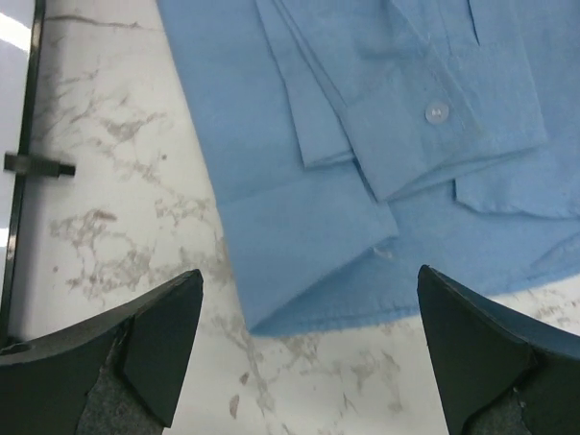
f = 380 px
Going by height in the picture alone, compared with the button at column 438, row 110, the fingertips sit lower.
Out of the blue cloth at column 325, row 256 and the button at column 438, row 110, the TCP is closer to the blue cloth.
